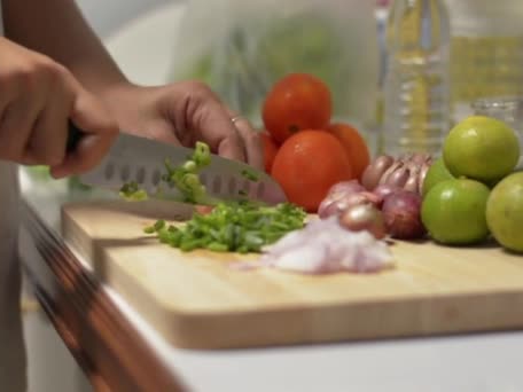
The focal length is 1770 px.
Q: How much distance separates the camera from the red tomato @ [296, 106]?
(a) 0.41m
(b) 0.22m
(c) 0.79m
(d) 1.49m
A: (d)
Q: At what distance from the camera does the chef's knife appear?
(a) 0.64m
(b) 2.61m
(c) 1.29m
A: (c)
Q: Distance from camera: which is greater, pixel [520, 310] or the ripe tomato @ [311, 167]?
(a) pixel [520, 310]
(b) the ripe tomato @ [311, 167]
A: (b)
Q: Which lies at a shorter distance from the camera: pixel [280, 174] or pixel [98, 303]?
(a) pixel [98, 303]
(b) pixel [280, 174]
A: (a)
